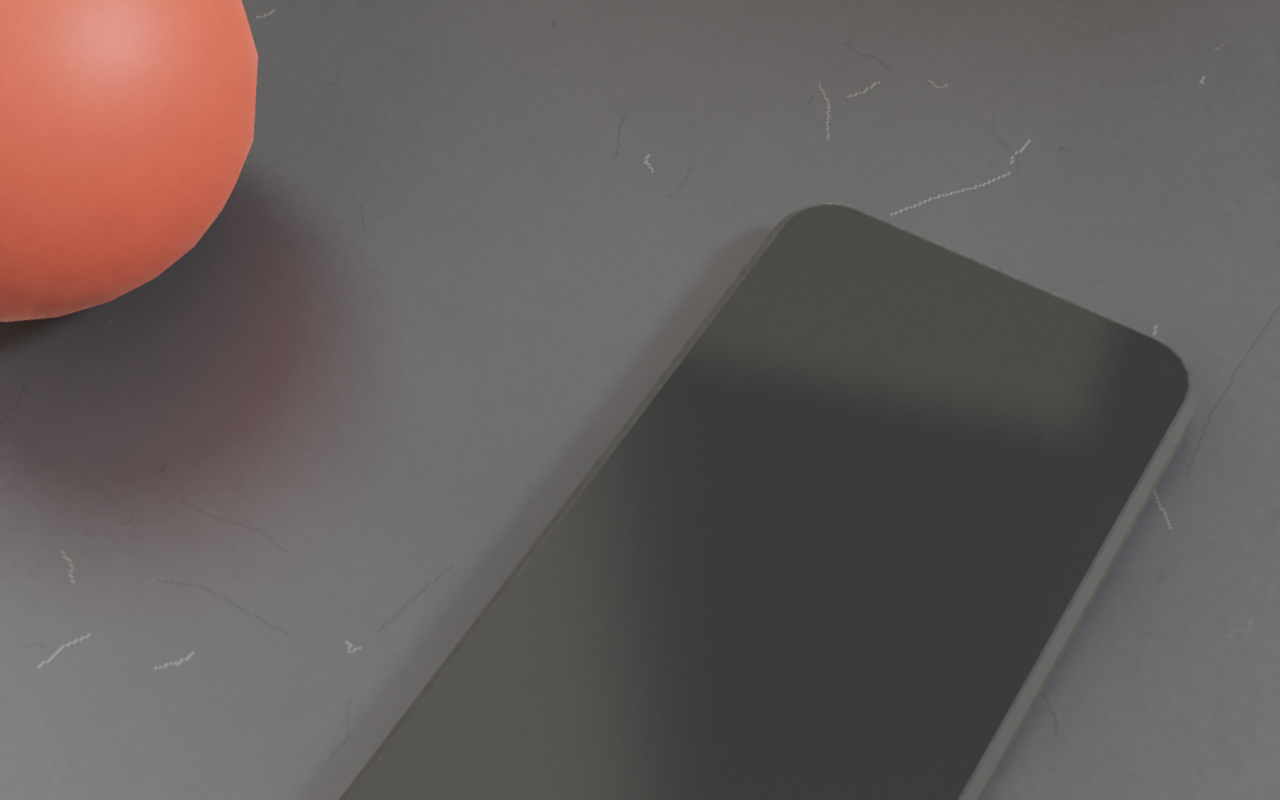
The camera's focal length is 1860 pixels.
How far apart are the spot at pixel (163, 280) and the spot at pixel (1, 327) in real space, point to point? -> 0.028 metres.
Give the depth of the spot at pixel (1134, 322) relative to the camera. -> 0.302 metres.
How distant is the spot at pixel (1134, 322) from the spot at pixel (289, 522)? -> 0.139 metres.
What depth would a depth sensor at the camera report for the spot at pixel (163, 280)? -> 0.316 metres.
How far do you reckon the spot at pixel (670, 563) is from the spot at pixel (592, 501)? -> 0.016 metres.
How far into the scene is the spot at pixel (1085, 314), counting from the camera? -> 0.293 metres.
